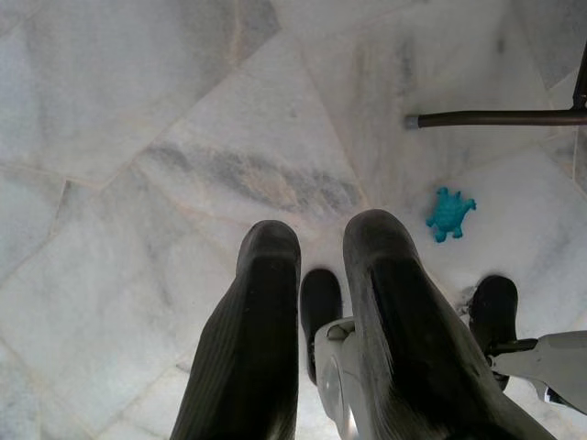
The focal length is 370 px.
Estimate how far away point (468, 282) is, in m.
0.651
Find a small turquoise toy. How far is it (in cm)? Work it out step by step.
Pixel: (450, 212)
Opposite edges: (441, 241), (459, 191)
Size in the image = √((459 - 441)² + (241 - 191)²) = 53 px
True size ≈ 9.2 cm
Distance = focal length · true size / size in the image = 370 · 9.2 / 53 = 64.2 cm
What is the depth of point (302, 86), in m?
0.665
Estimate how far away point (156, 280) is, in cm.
66.0
